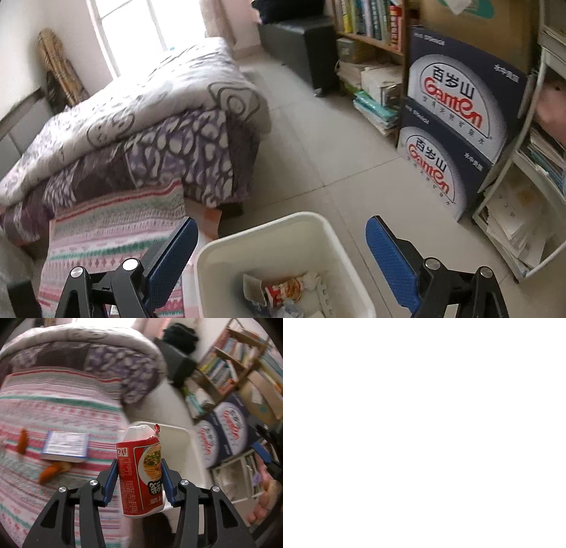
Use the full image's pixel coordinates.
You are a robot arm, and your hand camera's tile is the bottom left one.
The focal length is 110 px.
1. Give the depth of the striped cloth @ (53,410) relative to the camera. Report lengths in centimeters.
20.3 cm.
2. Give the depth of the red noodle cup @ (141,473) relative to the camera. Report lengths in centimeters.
9.5 cm.
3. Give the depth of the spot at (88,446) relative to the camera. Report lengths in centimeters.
20.4 cm.
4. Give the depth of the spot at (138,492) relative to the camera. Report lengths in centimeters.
9.3 cm.
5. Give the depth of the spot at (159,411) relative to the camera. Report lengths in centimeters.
77.5 cm.
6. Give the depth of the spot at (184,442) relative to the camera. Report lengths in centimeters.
35.6 cm.
